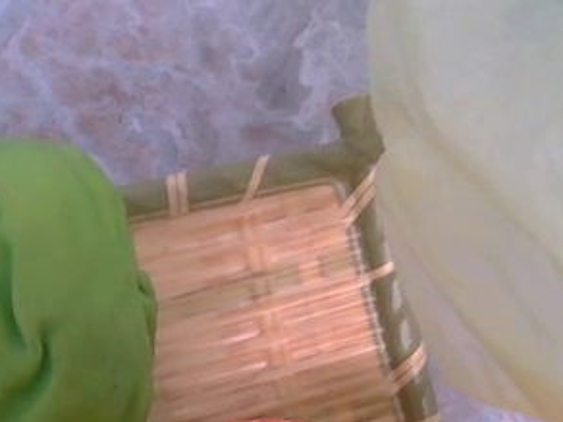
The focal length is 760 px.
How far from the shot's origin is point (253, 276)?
0.172 m

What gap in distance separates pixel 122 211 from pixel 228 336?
59 millimetres

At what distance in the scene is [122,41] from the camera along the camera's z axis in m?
0.193

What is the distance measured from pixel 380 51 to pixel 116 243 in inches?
4.86

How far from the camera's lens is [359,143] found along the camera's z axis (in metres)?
0.173

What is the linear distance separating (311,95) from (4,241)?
12.1 cm

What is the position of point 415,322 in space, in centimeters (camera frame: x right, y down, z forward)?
(3.2, 2.7, 17.9)

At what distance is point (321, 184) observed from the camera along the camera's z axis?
0.570 ft

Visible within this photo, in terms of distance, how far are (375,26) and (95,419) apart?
14.7 centimetres

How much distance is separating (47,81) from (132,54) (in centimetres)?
2.2

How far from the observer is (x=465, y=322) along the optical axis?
20.1 cm

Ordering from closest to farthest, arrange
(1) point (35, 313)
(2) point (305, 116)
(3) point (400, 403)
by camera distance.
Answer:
(1) point (35, 313) < (3) point (400, 403) < (2) point (305, 116)

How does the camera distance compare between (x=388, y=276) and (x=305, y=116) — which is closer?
(x=388, y=276)

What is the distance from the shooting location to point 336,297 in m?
0.176

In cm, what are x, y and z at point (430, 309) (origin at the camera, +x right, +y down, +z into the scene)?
(3.9, 2.6, 19.9)

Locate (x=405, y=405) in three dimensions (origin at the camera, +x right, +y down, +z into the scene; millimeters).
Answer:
(30, 46, 177)

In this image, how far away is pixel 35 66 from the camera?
0.605 feet

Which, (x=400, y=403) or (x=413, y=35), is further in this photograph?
(x=413, y=35)

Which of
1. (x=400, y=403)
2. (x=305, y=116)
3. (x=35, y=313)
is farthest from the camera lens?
(x=305, y=116)

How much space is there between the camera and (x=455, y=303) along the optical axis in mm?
201

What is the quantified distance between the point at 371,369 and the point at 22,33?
116 millimetres

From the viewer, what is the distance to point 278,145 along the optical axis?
0.652 feet

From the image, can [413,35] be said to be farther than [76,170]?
Yes
